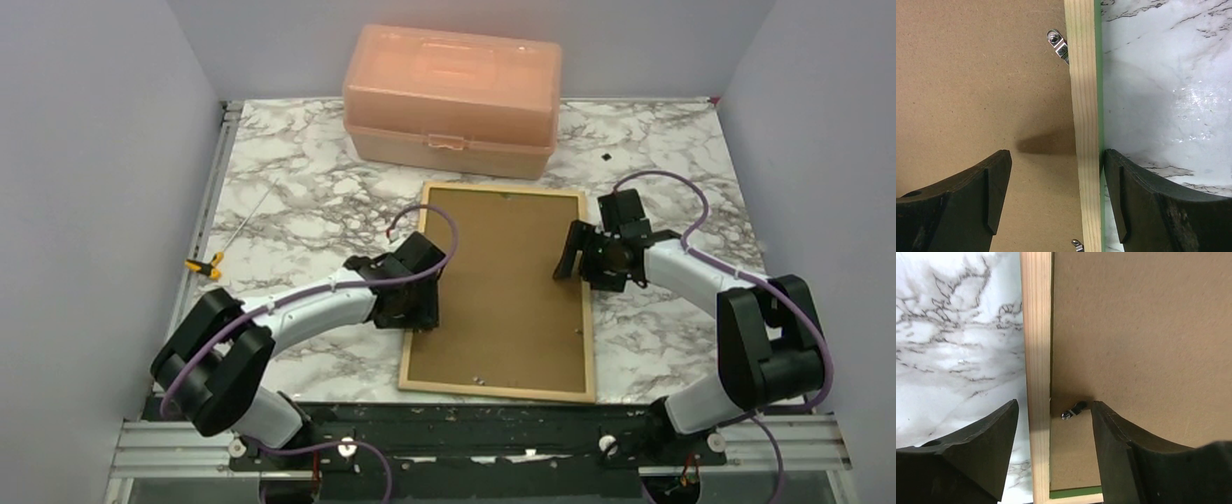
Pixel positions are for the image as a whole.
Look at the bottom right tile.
**Does the end effector need a leftward or rightward shift to align with the small metal clip seen at (1073, 410)?**
right

